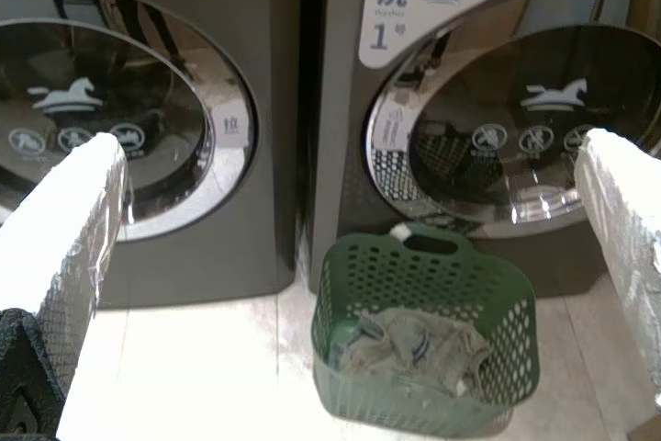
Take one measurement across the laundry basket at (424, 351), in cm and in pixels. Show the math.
True size ≈ 38.5 cm
Edges: (410, 430), (447, 233)
Size in the image = √((447 − 410)² + (430 − 233)²) = 200 px
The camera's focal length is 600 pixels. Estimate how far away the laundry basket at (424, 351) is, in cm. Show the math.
Distance = focal length × true size ÷ size in the image = 600 × 38.5 ÷ 200 = 115.5 cm
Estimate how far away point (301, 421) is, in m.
1.201
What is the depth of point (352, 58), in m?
0.813
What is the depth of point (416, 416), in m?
1.097
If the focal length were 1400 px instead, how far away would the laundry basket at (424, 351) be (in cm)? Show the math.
Distance = focal length × true size ÷ size in the image = 1400 × 38.5 ÷ 200 = 269.5 cm
